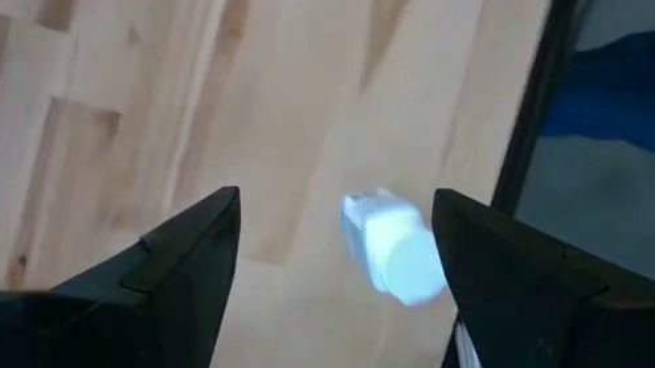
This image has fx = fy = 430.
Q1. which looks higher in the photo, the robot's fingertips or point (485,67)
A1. point (485,67)

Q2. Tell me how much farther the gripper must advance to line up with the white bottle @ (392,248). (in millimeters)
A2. 96mm

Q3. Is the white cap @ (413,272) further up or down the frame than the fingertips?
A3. down

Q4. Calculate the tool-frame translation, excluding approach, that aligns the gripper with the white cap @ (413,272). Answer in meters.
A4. 0.047m to the right, then 0.092m down

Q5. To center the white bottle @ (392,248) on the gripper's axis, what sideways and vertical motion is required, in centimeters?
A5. 3.5cm to the right, then 7.8cm down

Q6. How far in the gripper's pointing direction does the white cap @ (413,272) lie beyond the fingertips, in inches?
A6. 3.7in

